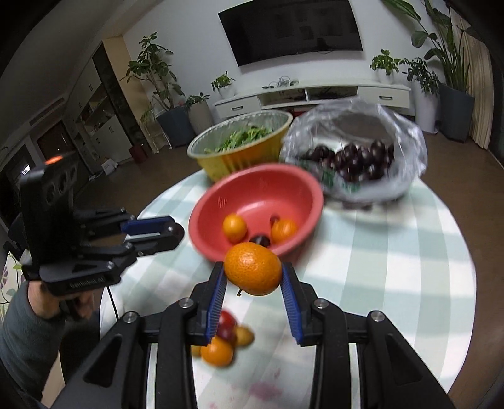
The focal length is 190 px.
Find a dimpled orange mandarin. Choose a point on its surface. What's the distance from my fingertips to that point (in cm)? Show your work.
Where the fingertips would meet: pixel (254, 271), depth ≈ 12.9 cm
Dimpled orange mandarin: pixel (254, 269), depth ≈ 10.1 cm
Ahead = object depth - fingertip depth = 10.1 - 12.9 = -2.8 cm
Right of the fingertips ≈ 0.0 cm
Down from the fingertips ≈ -0.9 cm
Total distance = √(ahead² + right² + down²) = √((-2.8)² + 0.0² + (-0.9)²) = 2.9 cm
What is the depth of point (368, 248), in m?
0.22
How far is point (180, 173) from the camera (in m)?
1.73
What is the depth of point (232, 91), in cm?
178.4
